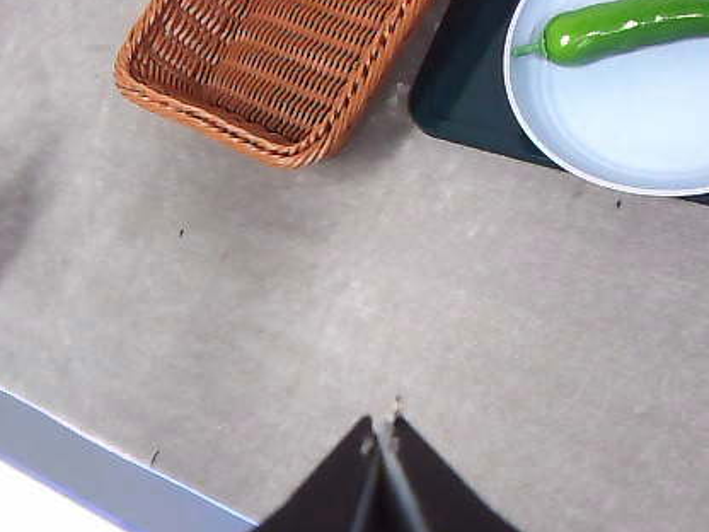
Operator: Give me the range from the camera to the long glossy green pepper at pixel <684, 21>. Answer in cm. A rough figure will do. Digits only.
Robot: 44
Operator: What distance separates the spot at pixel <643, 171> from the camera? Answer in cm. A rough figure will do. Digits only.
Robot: 44
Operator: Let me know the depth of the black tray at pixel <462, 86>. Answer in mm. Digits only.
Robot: 505
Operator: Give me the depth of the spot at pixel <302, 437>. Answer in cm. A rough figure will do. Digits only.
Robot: 47
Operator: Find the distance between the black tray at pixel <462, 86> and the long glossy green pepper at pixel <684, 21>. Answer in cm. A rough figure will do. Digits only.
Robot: 14
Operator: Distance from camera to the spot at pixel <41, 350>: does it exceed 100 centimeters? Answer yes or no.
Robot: No.
